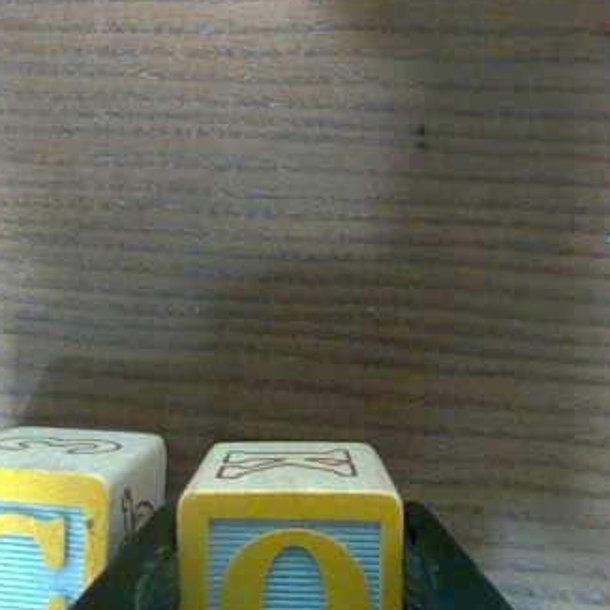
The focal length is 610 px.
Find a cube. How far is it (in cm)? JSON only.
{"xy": [288, 505], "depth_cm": 7.6}
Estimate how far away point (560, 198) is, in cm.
10.6
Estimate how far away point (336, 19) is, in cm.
10.8
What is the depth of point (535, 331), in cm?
10.6
